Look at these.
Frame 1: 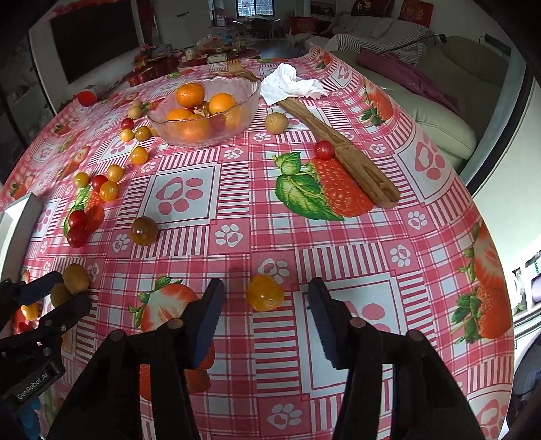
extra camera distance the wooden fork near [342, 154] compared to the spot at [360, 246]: 3.9 centimeters
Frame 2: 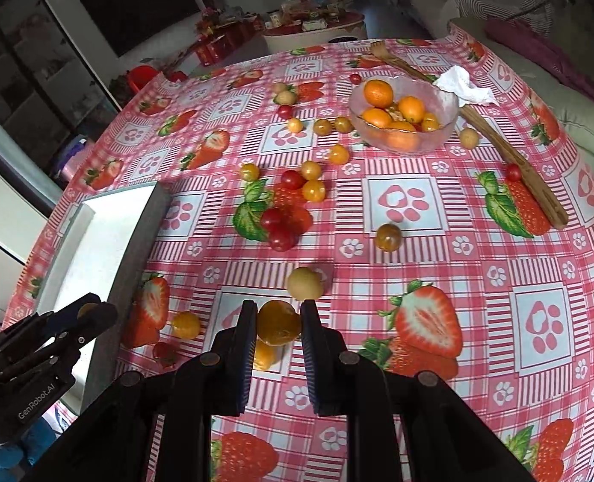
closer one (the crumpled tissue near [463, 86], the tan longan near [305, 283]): the tan longan
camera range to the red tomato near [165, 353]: 18.8 centimeters
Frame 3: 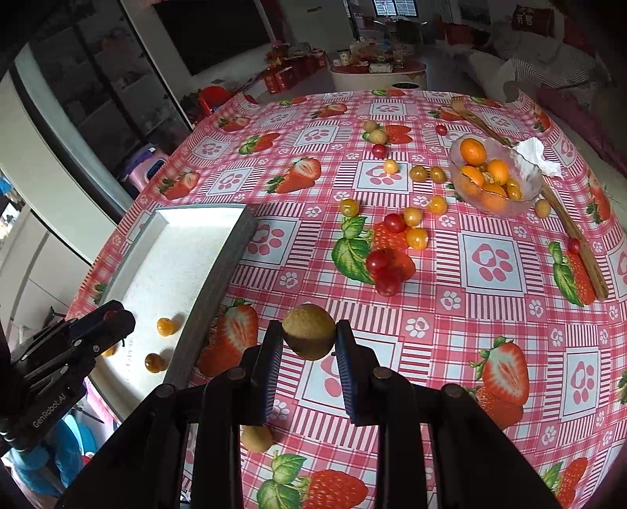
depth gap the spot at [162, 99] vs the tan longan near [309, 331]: 124.0 centimeters
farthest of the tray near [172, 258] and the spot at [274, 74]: the spot at [274, 74]
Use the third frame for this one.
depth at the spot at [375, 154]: 30.7 centimeters
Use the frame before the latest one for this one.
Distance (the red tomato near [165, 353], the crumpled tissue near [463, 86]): 45.8 centimeters
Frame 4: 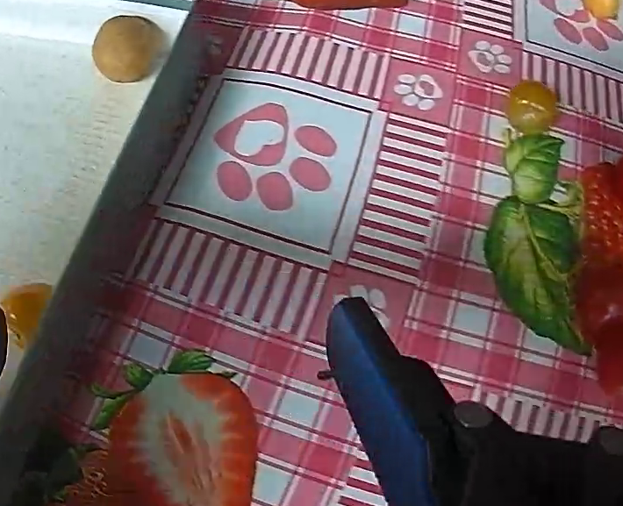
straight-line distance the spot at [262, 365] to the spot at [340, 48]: 13.4 centimeters
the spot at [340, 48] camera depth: 22.0 centimeters
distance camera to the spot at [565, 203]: 19.4 centimeters
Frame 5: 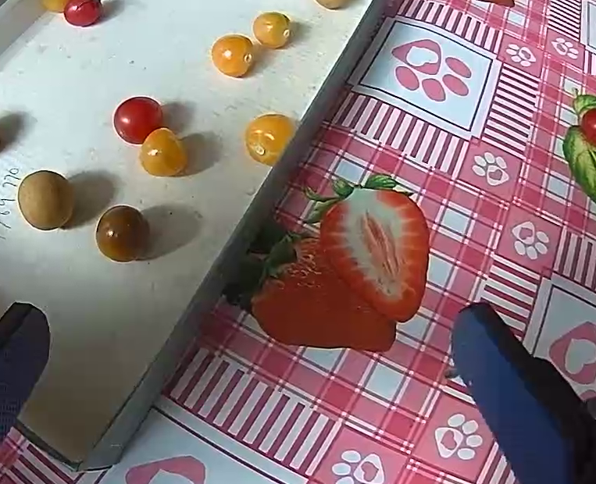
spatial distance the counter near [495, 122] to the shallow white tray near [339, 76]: 9.0 centimeters
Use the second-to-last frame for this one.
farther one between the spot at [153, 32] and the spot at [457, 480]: the spot at [153, 32]
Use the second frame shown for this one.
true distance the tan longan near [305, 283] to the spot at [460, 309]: 12.2 centimeters
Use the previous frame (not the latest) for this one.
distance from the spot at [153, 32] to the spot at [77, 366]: 13.6 centimeters
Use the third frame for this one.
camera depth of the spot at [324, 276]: 23.5 centimeters
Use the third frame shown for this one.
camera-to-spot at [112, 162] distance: 114.5 centimeters
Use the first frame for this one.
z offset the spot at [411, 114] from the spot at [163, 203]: 24.0 centimeters
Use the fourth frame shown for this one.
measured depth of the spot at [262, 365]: 17.4 centimeters
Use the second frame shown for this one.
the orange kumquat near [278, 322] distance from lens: 11.2 centimeters
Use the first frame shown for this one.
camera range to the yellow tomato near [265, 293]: 11.1 centimeters
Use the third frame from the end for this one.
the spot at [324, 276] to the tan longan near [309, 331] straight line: 12.9 centimeters
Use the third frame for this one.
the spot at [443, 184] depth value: 25.8 centimeters
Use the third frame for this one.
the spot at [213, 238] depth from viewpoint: 30.5 centimeters
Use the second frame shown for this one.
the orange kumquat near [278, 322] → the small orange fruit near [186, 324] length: 12.1 centimeters
